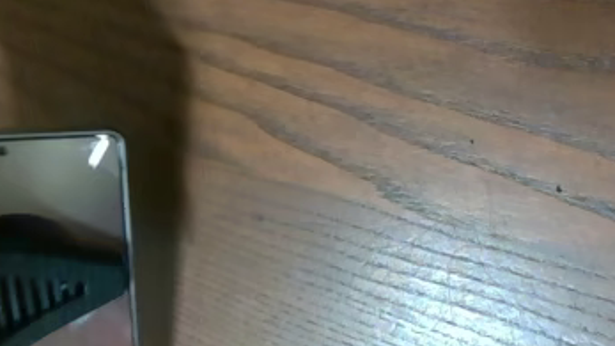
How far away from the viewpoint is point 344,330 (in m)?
0.205

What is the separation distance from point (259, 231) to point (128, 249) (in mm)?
49

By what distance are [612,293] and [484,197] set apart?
43mm

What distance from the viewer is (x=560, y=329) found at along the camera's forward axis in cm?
16.6

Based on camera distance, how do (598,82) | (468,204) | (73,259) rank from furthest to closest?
(73,259)
(468,204)
(598,82)

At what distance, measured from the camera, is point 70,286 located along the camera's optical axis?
201 millimetres

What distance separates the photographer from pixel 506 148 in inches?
6.49

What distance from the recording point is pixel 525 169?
16.3 cm

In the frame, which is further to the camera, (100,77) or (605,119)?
(100,77)

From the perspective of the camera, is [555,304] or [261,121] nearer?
[555,304]

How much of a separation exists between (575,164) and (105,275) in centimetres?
16.0

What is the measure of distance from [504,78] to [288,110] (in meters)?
0.073

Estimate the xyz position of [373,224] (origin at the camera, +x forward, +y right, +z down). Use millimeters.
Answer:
(191, 22, 17)

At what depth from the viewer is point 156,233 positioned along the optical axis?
9.68 inches

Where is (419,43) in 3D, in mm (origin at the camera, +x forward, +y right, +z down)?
(173, 33, -38)

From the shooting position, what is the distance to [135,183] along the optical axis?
24.7cm

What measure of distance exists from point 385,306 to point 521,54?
0.091m

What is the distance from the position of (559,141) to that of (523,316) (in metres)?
0.054

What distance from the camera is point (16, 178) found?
18.9 cm

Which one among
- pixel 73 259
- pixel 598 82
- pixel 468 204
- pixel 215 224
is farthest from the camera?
pixel 215 224

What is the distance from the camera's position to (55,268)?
19.5 centimetres

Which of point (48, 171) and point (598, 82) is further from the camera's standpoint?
point (48, 171)

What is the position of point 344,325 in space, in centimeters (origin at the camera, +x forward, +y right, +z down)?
(20.5, 1.3, 5.5)
